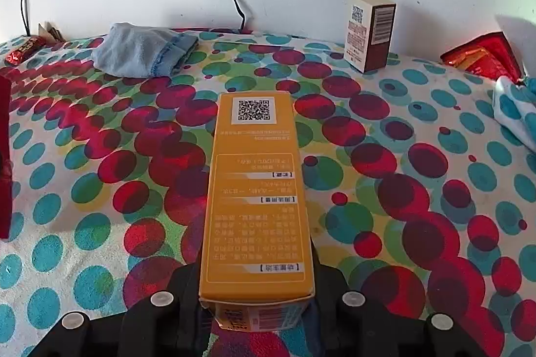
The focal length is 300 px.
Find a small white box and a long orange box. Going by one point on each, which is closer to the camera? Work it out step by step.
Small white box: pixel (370, 30), depth ≈ 20.0 cm
Long orange box: pixel (256, 196), depth ≈ 9.0 cm
Compare the depths: 9.0 < 20.0
Answer: long orange box
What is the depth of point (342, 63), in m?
0.242
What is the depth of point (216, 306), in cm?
7.5
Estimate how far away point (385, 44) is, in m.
0.216
